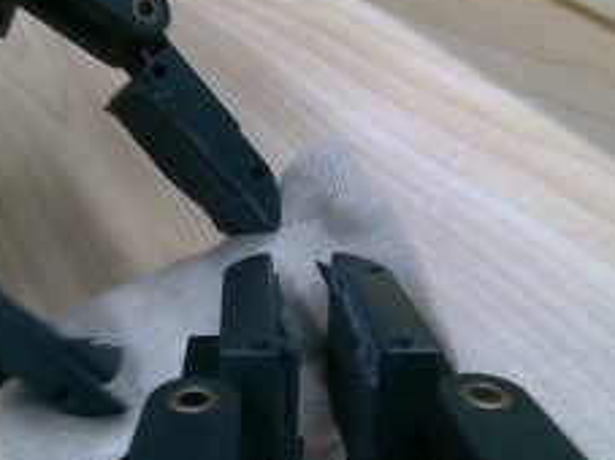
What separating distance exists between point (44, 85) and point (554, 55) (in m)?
0.17

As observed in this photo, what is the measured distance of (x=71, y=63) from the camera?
0.717 ft

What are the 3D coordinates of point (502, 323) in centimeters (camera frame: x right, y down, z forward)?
(4.4, 2.2, 13.9)

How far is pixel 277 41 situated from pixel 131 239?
0.09 metres

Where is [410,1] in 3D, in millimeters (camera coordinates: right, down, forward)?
(36, -80, 216)

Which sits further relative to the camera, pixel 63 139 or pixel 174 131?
pixel 63 139

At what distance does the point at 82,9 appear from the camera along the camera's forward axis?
0.10 metres

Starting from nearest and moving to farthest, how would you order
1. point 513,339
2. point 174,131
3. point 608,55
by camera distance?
point 174,131, point 513,339, point 608,55

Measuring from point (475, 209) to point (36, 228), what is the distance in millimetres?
126

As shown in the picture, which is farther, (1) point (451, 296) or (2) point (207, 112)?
(1) point (451, 296)

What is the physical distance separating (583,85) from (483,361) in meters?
0.10

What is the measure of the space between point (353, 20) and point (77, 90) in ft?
0.33

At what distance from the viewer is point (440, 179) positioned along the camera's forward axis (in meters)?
0.17

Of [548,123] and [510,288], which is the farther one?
[548,123]

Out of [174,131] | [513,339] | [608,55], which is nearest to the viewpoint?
[174,131]

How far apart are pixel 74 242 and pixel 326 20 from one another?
0.12 metres

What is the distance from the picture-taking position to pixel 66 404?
0.301 ft

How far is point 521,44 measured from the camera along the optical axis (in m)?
0.20

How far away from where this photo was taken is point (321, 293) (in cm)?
9.7

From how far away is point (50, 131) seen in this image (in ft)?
0.65

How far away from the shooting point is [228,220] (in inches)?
4.61

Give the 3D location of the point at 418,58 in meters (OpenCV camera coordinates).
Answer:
(0.035, -0.055, 0.198)

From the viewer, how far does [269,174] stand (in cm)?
11.5
